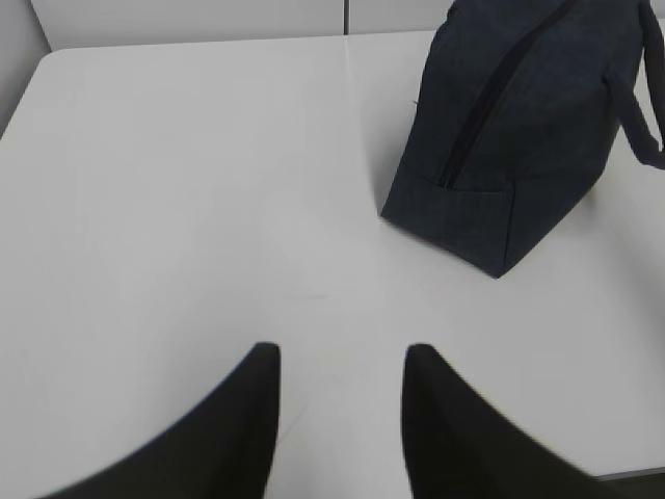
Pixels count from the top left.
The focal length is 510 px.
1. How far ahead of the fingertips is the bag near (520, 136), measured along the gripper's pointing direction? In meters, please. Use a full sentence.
Measured along the approach axis, the fingertips are short of the bag near (520, 136) by 0.25 meters.
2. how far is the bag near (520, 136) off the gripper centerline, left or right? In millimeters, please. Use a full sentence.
The side-to-side move that centers the gripper on the bag near (520, 136) is 122 millimeters to the right.
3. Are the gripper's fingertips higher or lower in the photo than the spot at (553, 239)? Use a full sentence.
In the photo, the gripper's fingertips appear lower than the spot at (553, 239).
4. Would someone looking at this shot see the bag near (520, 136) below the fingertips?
No.
